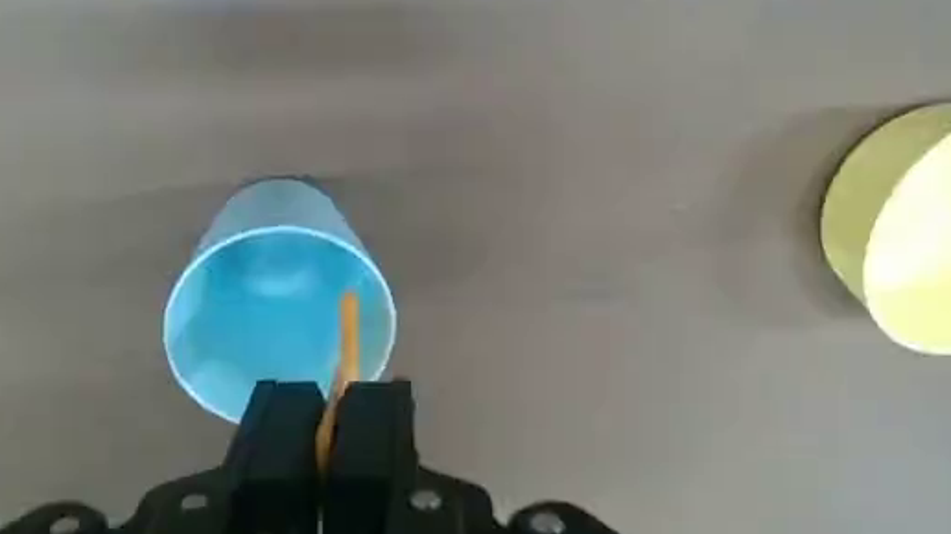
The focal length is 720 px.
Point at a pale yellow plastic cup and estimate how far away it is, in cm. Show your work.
Location: (909, 277)
Endpoints: (892, 120), (892, 337)
Apparent span = 337 - 120 = 217 px
Actual span ≈ 9.7 cm
Depth = focal length · actual span / apparent span = 720 · 9.7 / 217 = 32.2 cm
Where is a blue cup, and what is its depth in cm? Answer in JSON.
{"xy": [253, 310], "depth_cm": 30.7}
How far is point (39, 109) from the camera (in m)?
0.281
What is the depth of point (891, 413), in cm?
39.5
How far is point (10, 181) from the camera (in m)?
0.290
